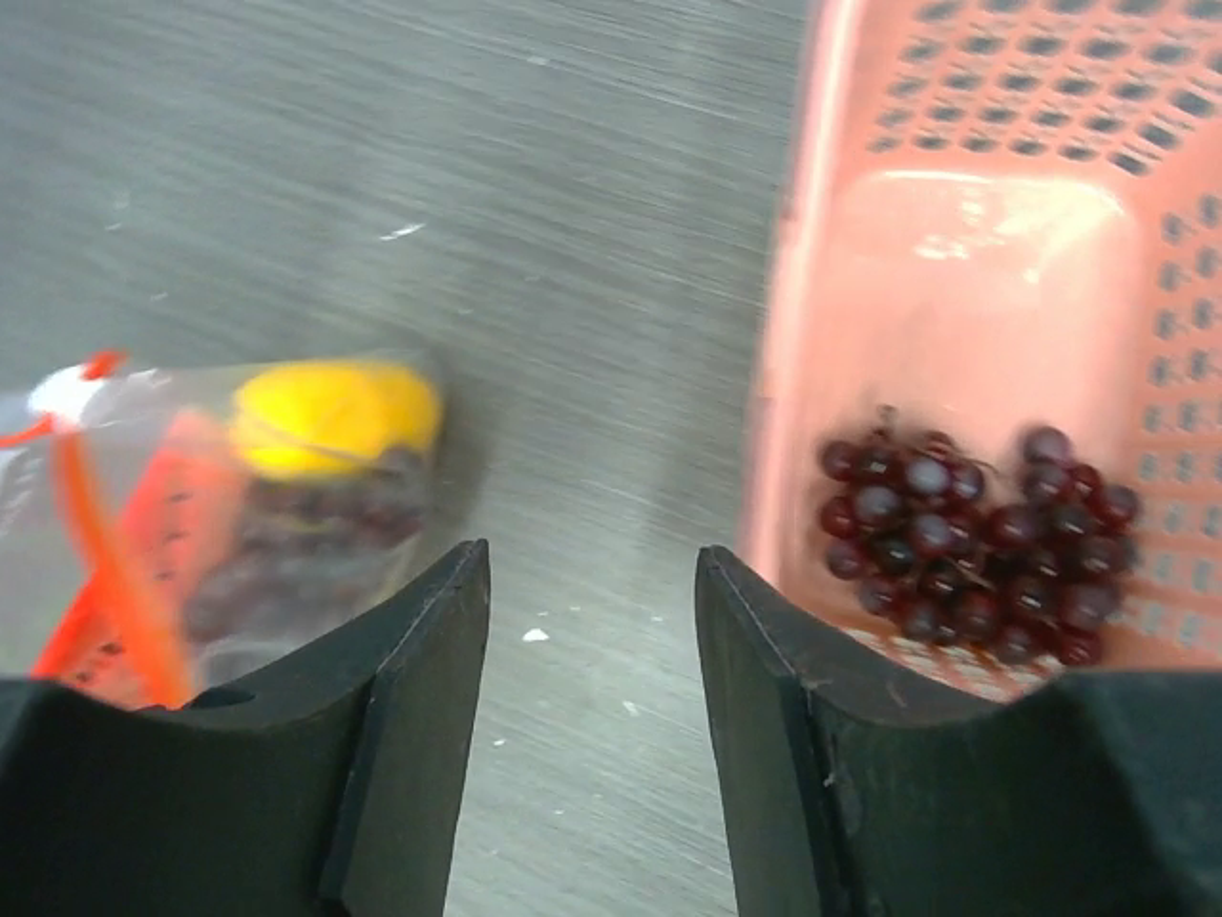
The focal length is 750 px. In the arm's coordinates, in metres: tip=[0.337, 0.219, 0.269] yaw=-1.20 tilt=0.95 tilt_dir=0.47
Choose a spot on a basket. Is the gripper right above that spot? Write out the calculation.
Basket: at (999, 239)
Spot straight below the gripper: (668, 534)
Offset right in the image ≈ 0.168 m
Offset up in the image ≈ 0.146 m
Image right, in the arm's axes = (cos(yaw), sin(yaw)) = (cos(-1.20), sin(-1.20)) = (0.362, -0.932)
Image up, in the arm's axes = (-sin(yaw), cos(yaw)) = (0.932, 0.362)
Move = offset right × image right + offset up × image up = 0.168 × (0.362, -0.932) + 0.146 × (0.932, 0.362) = (0.197, -0.104) m
Goal = tip + move = (0.337, 0.219) + (0.197, -0.104) = (0.534, 0.115) m
Length of the move = √(0.197² + (-0.104)²) = 0.223 m
Lined up (within 0.02 m)? 0.223 ≥ 0.02, so no
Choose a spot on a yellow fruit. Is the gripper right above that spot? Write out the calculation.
Yellow fruit: at (316, 415)
Spot straight below the gripper: (668, 534)
Offset right in the image ≈ -0.146 m
Offset up in the image ≈ 0.053 m
Image right, in the arm's axes = (cos(yaw), sin(yaw)) = (cos(-1.20), sin(-1.20)) = (0.362, -0.932)
Image up, in the arm's axes = (-sin(yaw), cos(yaw)) = (0.932, 0.362)
Move = offset right × image right + offset up × image up = -0.146 × (0.362, -0.932) + 0.053 × (0.932, 0.362) = (-0.003, 0.155) m
Goal = tip + move = (0.337, 0.219) + (-0.003, 0.155) = (0.334, 0.374) m
Length of the move = √((-0.003)² + 0.155²) = 0.155 m
Lined up (within 0.02 m)? 0.155 ≥ 0.02, so no
